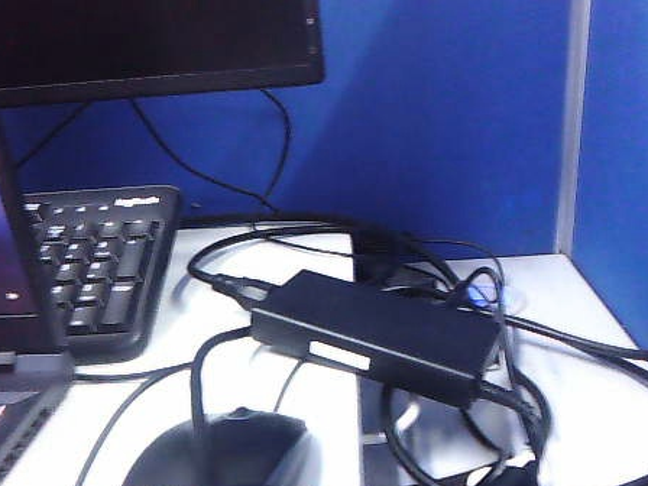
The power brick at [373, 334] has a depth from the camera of 13.7 inches.
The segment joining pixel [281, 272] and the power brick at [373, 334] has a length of 5.9 inches.
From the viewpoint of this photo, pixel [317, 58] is 16.3 inches away.
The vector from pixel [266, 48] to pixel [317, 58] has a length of 1.2 inches.
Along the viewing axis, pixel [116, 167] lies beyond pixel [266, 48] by 7.3 inches.
